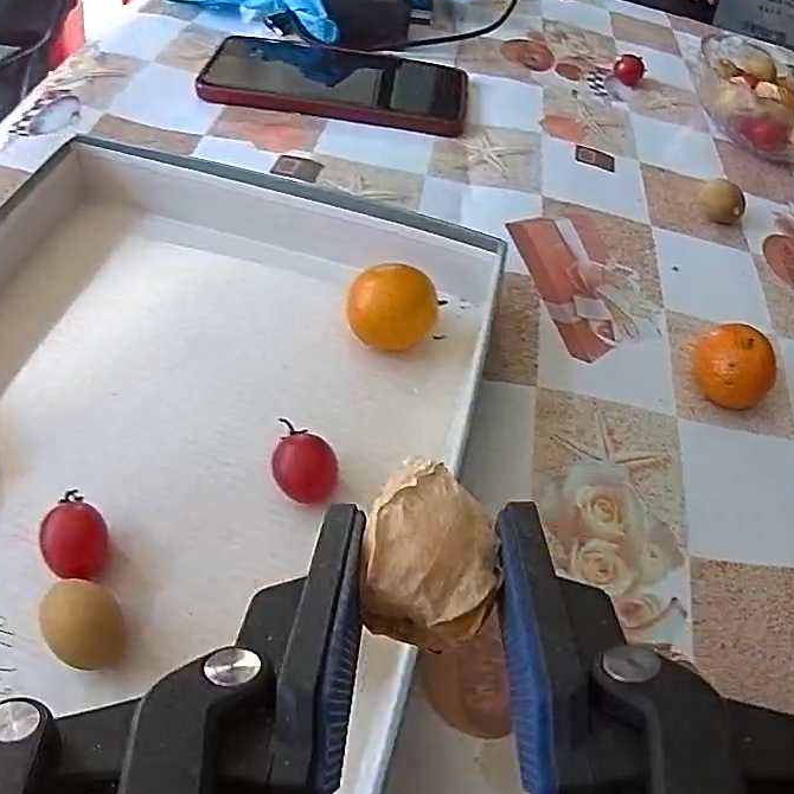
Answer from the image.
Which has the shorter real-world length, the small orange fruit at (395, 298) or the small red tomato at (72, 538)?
the small red tomato

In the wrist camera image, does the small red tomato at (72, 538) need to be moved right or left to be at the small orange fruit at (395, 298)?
right

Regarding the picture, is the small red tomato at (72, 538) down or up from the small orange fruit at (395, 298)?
down

